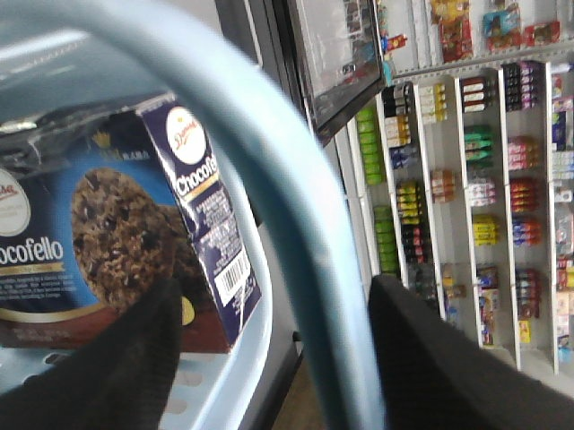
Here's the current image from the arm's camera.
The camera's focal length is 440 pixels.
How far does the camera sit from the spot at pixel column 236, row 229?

About 21.3 centimetres

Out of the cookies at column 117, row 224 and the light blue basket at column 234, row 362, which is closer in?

The cookies

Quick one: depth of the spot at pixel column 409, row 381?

About 9.1 centimetres

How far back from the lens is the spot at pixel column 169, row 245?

About 18.9 centimetres

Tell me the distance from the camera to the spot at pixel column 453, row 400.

About 7.1 centimetres

